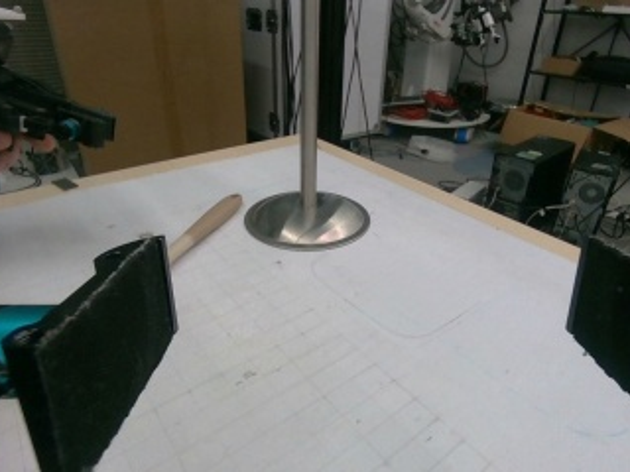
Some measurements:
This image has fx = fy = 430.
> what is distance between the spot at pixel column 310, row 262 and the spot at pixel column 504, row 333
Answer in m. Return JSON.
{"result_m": 0.190}
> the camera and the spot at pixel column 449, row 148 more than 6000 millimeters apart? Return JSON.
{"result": false}
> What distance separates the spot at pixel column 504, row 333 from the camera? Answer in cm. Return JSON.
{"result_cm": 34.2}
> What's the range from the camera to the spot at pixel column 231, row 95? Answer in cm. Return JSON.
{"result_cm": 210.4}
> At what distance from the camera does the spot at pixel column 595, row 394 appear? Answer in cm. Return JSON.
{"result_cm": 28.9}
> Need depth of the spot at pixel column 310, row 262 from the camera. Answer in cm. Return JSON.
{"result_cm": 43.4}
